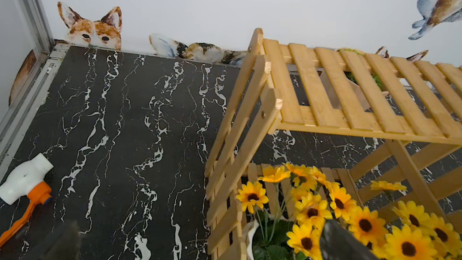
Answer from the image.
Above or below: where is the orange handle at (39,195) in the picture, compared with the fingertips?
above
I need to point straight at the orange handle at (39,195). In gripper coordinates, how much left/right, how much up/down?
9.4 in left and 7.8 in down
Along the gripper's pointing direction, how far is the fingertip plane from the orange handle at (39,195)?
7.8 in
